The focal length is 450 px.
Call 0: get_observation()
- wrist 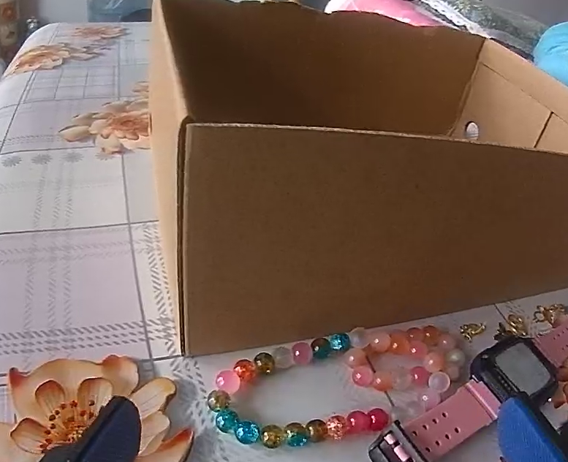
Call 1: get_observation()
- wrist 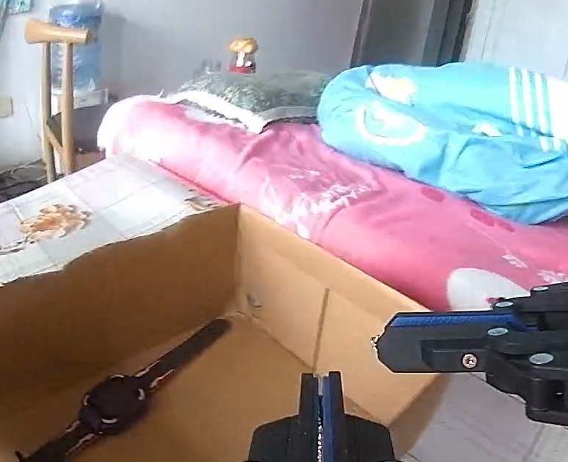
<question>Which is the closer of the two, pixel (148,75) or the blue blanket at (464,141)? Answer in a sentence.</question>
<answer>The blue blanket at (464,141) is nearer the lens.</answer>
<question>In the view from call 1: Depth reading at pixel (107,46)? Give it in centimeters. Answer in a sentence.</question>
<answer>It's about 191.3 cm away.</answer>
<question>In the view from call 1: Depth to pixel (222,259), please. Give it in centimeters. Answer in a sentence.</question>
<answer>That's 39.1 cm.</answer>
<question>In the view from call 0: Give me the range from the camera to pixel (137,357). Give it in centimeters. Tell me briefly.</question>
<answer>18.8 cm, roughly.</answer>
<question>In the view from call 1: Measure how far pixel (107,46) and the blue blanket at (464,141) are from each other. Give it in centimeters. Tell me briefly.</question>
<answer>About 183.4 cm.</answer>
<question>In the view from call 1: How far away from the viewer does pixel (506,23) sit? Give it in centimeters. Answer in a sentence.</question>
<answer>The camera is 231.4 cm from pixel (506,23).</answer>
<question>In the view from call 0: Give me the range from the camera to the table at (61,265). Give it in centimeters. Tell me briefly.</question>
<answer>21.9 cm or so.</answer>
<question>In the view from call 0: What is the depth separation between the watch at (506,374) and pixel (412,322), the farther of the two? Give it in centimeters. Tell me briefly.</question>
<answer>Looks like 3.8 cm.</answer>
